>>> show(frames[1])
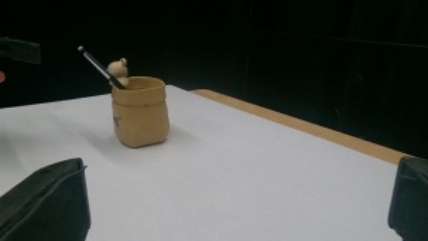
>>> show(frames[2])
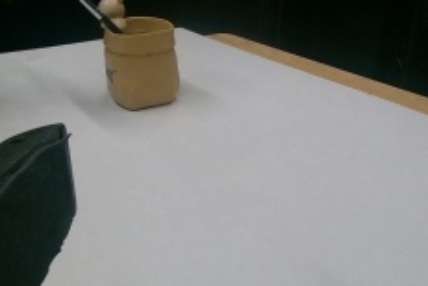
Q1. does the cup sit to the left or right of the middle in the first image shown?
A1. left

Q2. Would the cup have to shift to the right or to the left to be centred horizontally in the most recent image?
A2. right

